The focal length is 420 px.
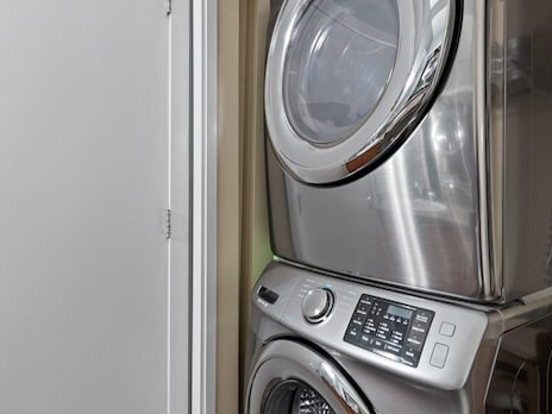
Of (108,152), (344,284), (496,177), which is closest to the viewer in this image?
(496,177)

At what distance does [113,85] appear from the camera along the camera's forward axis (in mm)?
1260

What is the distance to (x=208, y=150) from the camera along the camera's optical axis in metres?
1.43

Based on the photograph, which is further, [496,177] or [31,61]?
[31,61]

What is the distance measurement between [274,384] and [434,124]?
770mm

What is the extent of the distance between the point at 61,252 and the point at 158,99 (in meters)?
0.56

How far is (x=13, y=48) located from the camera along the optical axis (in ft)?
3.51

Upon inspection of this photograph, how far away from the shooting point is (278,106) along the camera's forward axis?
1.19 m

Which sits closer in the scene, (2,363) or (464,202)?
(464,202)

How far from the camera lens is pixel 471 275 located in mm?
795

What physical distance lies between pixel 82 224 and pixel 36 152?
0.22 m

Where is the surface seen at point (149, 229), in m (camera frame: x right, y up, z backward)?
(-0.41, -0.07, -1.36)

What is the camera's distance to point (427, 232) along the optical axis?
0.86 metres

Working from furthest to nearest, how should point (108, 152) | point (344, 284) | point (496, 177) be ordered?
point (108, 152) > point (344, 284) > point (496, 177)

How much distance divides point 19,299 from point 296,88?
924mm

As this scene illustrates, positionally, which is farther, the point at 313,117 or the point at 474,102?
the point at 313,117

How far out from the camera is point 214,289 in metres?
1.46

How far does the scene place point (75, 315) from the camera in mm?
1195

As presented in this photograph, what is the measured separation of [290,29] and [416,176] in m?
0.61

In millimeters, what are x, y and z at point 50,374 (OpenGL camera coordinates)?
(-617, -458, -1149)

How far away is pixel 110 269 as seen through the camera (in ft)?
4.15

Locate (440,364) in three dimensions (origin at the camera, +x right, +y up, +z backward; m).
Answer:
(0.30, -0.29, -0.76)

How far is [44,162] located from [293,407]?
98 centimetres
